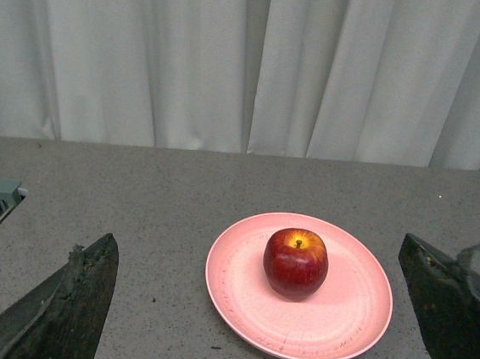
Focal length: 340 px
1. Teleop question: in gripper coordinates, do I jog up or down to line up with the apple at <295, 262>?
down
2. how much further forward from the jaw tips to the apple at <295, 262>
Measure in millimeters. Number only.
205
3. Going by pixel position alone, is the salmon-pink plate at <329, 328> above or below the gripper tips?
Below.
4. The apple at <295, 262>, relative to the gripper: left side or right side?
right
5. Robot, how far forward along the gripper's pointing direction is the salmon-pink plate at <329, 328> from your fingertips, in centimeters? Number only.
17.2
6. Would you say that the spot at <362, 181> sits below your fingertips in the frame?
No.
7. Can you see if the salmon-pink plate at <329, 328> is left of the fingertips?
No.
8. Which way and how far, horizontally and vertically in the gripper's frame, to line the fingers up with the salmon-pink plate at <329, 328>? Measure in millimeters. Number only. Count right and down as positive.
[111, 270]
